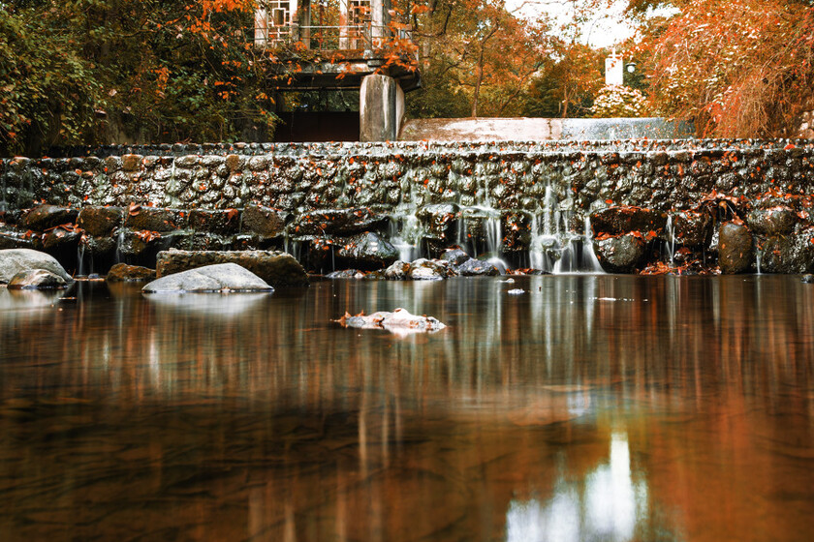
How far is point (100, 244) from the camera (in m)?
7.207
